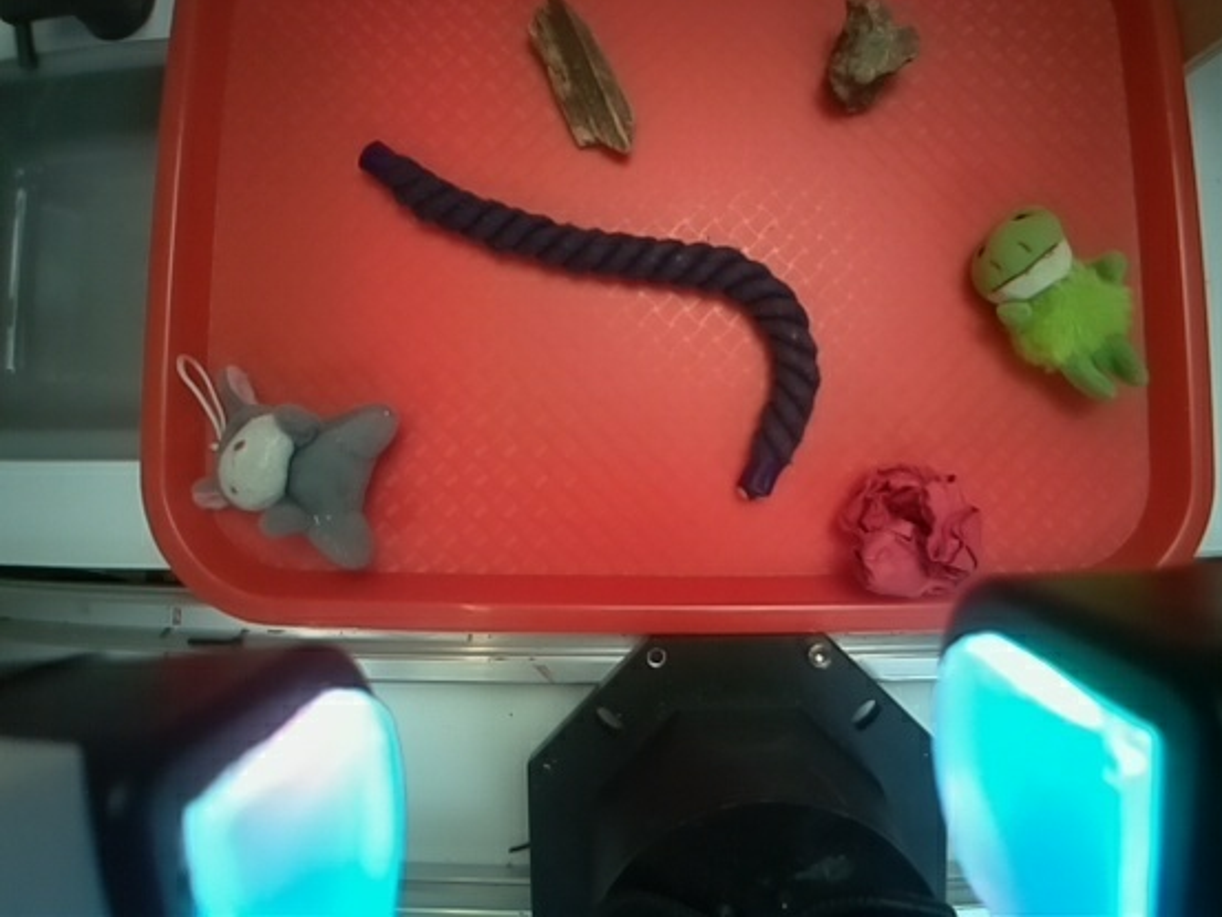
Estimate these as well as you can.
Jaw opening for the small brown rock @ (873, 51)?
2.6 cm
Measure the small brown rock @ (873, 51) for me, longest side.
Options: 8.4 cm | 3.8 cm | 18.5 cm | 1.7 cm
3.8 cm
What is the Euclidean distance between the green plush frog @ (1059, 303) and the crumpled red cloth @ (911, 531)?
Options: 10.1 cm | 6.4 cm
10.1 cm
